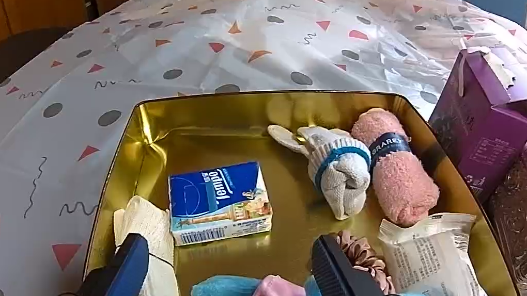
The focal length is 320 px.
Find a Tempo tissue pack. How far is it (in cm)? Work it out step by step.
Pixel: (219, 204)
Edge pixels: (169, 212), (267, 195)
Size in pixels = √((267 - 169)² + (212 - 195)²) = 99 px
True size ≈ 7.3 cm
Depth = focal length × true size / size in pixels = 320 × 7.3 / 99 = 23.6 cm
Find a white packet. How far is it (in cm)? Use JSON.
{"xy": [431, 259], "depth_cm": 17.4}
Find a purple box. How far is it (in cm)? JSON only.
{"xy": [485, 125], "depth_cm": 18.9}
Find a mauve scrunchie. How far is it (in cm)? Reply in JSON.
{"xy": [361, 251], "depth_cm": 20.7}
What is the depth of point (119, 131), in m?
0.346
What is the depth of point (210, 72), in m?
0.417
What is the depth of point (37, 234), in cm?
24.2
